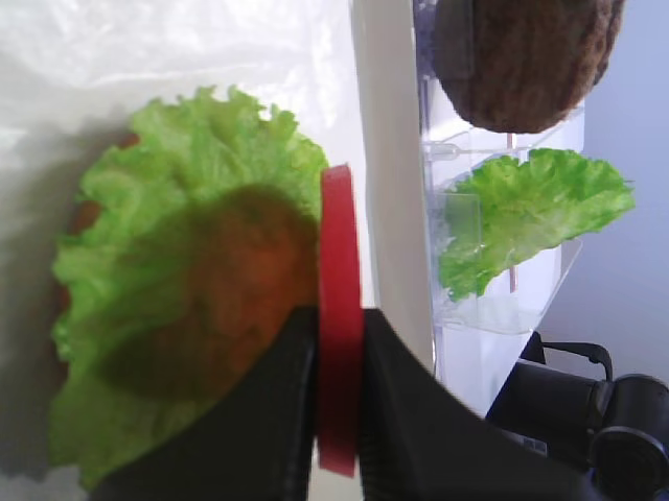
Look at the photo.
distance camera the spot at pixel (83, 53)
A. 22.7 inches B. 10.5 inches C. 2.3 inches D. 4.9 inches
D. 4.9 inches
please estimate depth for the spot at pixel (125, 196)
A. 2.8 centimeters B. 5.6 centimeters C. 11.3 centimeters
C. 11.3 centimeters
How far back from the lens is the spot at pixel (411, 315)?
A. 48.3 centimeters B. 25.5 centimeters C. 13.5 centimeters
B. 25.5 centimeters
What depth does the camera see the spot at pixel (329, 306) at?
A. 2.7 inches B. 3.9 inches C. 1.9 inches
B. 3.9 inches
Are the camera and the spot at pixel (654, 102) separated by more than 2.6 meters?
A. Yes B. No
B. No
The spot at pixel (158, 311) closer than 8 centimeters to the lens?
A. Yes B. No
B. No
